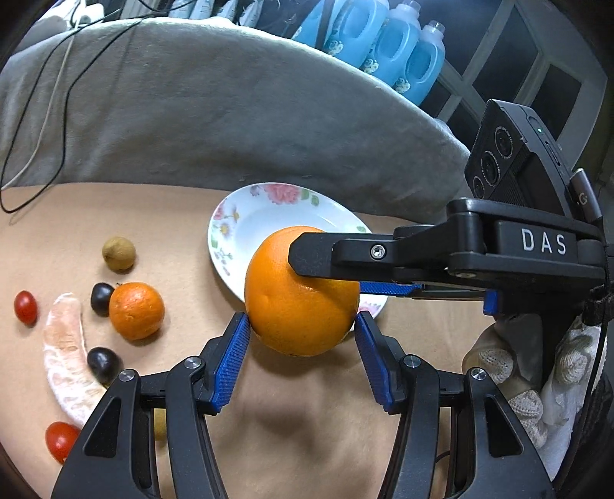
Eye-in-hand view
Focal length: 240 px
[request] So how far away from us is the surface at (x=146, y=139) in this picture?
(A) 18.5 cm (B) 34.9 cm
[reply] (A)
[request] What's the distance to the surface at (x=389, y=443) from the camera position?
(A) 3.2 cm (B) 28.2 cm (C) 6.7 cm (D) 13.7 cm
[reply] (D)
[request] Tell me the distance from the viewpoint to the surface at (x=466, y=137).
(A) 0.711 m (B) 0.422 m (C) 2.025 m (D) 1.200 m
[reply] (D)
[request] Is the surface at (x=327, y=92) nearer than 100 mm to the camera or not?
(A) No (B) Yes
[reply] (A)
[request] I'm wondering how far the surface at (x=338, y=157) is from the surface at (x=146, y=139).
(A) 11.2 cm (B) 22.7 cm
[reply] (B)
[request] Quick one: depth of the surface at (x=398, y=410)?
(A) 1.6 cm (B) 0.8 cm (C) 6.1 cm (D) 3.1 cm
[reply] (C)
